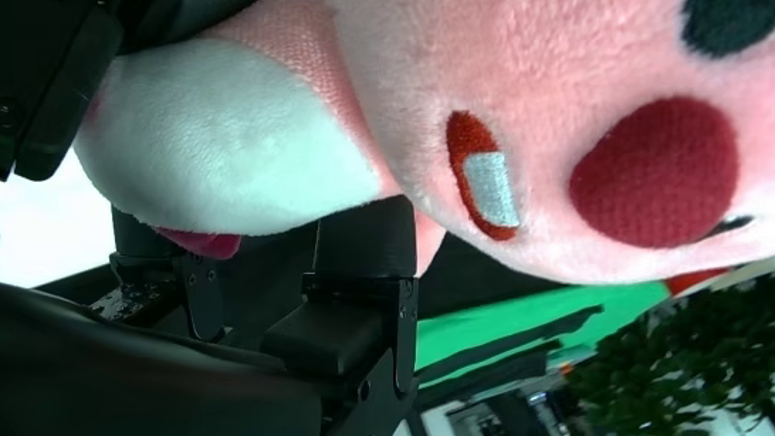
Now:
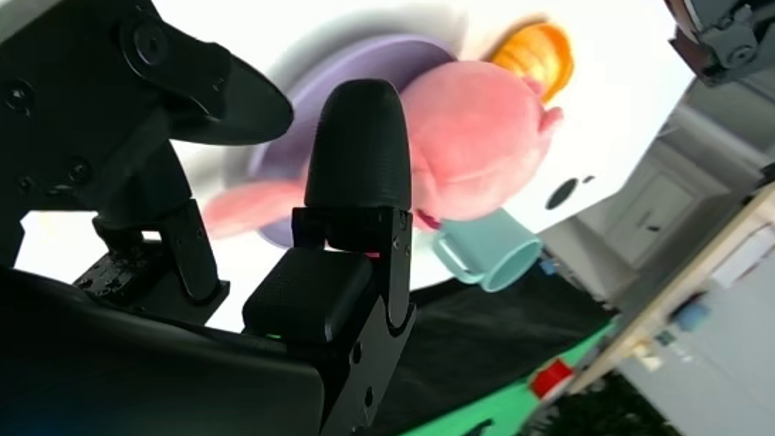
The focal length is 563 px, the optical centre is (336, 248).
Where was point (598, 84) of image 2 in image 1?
out of view
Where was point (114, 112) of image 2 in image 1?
on the gripper
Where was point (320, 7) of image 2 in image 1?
out of view
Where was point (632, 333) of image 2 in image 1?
out of view
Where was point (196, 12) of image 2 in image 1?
out of view
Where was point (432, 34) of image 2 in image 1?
out of view
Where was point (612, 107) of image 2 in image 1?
out of view
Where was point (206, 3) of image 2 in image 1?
out of view
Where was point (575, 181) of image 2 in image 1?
out of view
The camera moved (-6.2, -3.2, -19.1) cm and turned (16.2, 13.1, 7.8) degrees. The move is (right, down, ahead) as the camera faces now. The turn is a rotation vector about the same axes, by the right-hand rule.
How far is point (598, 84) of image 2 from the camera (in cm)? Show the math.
In image 1: out of view, so can't triangulate
Depth ≈ 63.9 cm
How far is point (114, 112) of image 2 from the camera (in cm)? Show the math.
In image 1: it moves with the camera, so can't triangulate
Depth ≈ 8.6 cm
